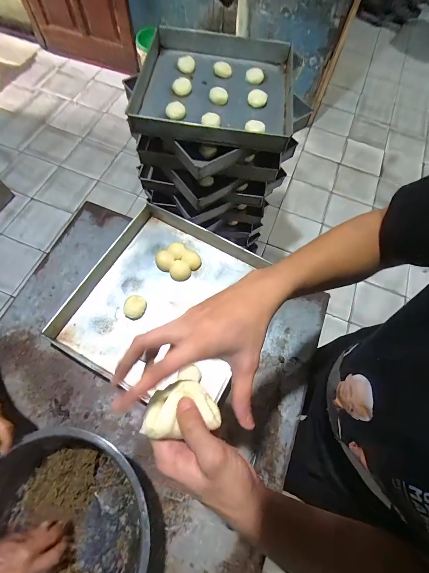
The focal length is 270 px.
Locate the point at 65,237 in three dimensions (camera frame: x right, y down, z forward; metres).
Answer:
(-0.458, -0.151, 0.834)

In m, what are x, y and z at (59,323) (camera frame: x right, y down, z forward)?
(-0.417, 0.100, 0.727)

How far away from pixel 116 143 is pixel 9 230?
104.4 cm

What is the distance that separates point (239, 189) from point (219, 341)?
81.9 cm

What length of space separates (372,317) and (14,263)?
223.9 cm

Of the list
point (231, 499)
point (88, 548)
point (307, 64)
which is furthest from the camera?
point (307, 64)

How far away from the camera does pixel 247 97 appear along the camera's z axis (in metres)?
0.889

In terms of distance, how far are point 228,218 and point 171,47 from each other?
25.31 inches

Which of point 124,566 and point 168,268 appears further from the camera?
point 168,268

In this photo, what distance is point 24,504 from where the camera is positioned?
56.1 centimetres

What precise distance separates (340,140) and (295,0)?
1021mm

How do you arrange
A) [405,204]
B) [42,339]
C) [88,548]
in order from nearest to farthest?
[405,204]
[88,548]
[42,339]

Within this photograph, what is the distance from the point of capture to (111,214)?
889mm

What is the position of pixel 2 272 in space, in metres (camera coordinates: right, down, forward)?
(-1.297, -0.086, 1.661)

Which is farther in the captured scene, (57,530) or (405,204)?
(57,530)

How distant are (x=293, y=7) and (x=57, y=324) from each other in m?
2.327

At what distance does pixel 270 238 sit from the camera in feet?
6.126

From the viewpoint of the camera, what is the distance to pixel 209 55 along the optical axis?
39.53 inches

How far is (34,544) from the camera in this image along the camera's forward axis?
1.539ft

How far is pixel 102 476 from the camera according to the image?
0.602 meters

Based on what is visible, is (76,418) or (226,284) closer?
(76,418)

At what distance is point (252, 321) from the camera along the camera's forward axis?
0.278m

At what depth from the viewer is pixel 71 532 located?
562mm
